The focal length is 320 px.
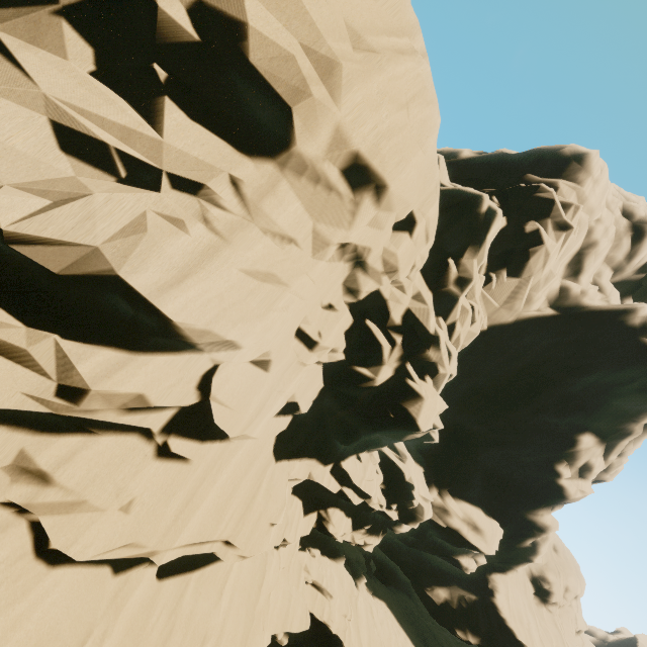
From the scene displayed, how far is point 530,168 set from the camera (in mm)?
21984

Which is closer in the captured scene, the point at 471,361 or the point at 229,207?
the point at 229,207

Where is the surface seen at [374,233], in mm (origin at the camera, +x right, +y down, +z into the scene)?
(1478, -2620, 9367)

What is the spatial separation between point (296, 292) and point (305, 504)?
12931mm

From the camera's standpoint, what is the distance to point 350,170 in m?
6.61

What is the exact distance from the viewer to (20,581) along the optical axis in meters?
5.76

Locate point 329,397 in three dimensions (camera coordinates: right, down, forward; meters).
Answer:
(0.23, 3.07, 13.37)

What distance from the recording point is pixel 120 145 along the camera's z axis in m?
4.44

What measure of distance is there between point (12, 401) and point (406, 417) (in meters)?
10.7

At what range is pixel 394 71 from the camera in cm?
662

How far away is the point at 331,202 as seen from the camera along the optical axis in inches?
281

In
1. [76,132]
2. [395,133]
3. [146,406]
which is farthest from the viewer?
[395,133]

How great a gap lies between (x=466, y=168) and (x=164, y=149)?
23269 millimetres

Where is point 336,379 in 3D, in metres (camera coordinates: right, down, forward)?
(0.48, 2.15, 12.39)

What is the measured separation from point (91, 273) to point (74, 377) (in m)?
1.75

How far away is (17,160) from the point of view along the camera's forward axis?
4.07 meters

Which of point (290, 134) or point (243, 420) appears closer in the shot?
point (290, 134)

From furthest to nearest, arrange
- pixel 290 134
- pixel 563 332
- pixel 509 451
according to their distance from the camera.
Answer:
pixel 509 451
pixel 563 332
pixel 290 134

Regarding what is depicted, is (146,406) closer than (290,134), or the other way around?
(290,134)

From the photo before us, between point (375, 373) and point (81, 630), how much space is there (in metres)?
9.83

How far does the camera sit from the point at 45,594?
19.5 feet

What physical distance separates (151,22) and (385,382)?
1155cm

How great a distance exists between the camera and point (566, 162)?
21.6m
